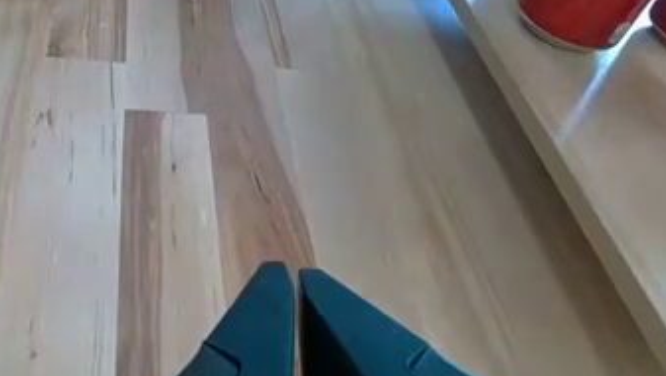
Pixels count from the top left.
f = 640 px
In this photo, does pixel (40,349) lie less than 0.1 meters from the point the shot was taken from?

no

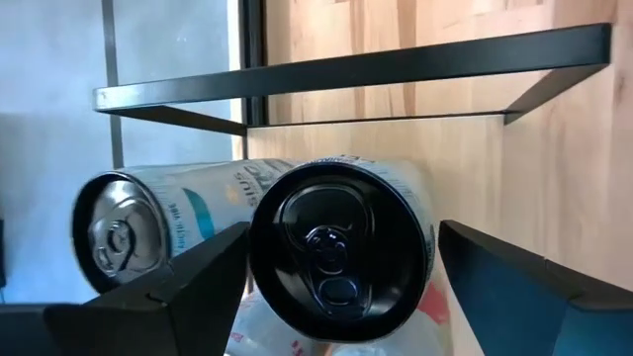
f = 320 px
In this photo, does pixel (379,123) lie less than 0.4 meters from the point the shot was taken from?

yes

